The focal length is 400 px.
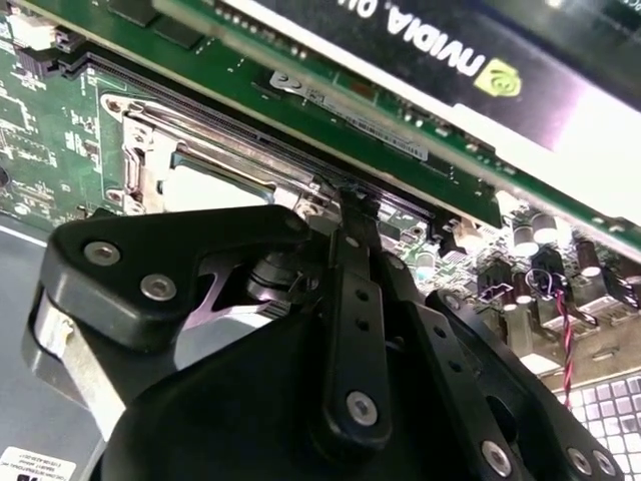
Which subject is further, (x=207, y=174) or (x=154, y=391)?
(x=207, y=174)

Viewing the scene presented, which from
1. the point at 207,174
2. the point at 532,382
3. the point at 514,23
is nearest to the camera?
the point at 514,23

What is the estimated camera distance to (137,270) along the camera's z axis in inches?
2.90

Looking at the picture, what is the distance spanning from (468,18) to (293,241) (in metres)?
0.074

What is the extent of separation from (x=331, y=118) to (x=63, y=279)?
7.1 centimetres

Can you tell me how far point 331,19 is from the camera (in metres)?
0.041

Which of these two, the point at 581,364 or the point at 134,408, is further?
the point at 581,364

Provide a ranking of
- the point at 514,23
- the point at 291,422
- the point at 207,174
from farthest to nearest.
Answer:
the point at 207,174 → the point at 291,422 → the point at 514,23

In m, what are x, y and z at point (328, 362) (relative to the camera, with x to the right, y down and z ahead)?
(0.002, 0.021, 0.069)

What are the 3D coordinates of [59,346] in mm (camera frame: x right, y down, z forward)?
(-50, 21, 76)

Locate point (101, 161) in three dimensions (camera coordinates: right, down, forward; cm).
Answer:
(-9.4, -3.3, 17.2)

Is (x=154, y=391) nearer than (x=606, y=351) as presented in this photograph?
Yes

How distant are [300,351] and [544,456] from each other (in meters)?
0.053

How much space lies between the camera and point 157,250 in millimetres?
80

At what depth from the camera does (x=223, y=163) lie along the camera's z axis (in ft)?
0.493

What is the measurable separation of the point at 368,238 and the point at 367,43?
8.9 centimetres

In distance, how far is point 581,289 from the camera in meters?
0.158

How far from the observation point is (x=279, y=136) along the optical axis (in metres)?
0.140

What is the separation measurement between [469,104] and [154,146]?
0.432 ft

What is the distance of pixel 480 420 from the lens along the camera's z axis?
0.229ft

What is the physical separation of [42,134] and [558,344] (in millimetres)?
238

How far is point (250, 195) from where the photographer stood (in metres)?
0.156

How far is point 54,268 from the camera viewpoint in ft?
0.226
